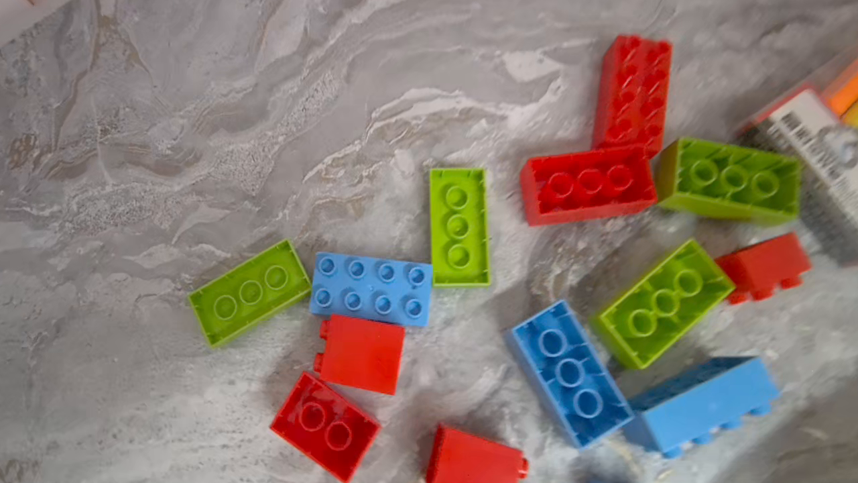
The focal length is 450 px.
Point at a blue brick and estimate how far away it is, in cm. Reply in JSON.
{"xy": [366, 288], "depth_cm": 24.3}
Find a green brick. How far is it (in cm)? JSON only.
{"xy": [267, 282], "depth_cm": 25.2}
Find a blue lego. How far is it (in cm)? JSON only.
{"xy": [554, 349], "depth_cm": 23.6}
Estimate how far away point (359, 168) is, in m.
0.275
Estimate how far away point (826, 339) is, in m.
0.248
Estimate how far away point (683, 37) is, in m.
0.282
